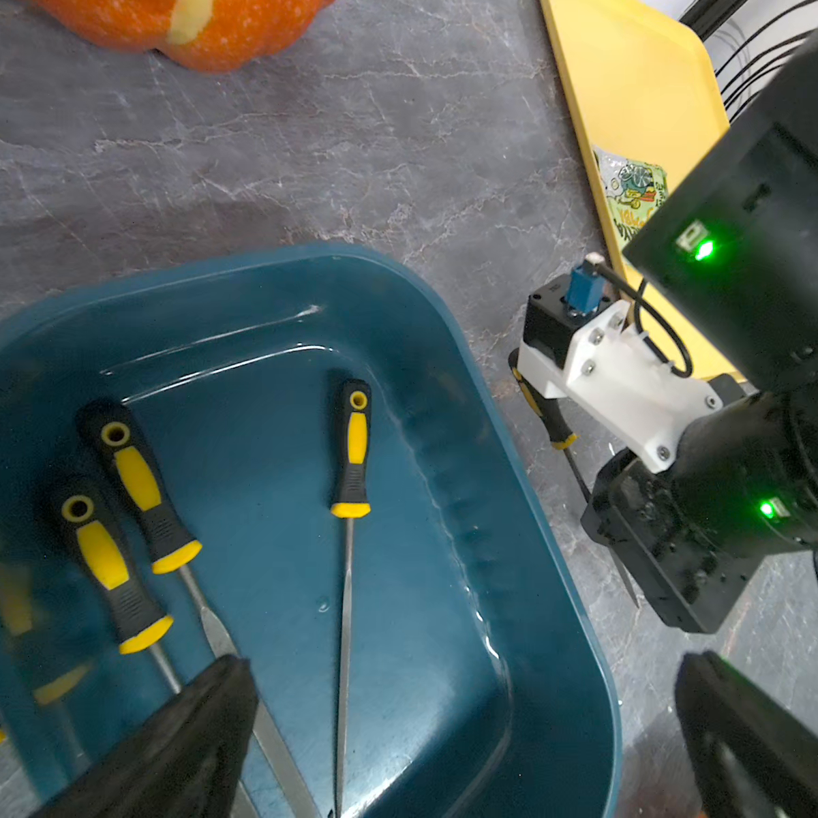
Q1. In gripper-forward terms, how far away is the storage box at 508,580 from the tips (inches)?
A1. 3.8 inches

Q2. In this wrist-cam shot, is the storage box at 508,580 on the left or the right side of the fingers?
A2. Right

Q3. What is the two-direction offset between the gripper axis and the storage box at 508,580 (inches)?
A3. Right 0.8 inches and down 2.9 inches

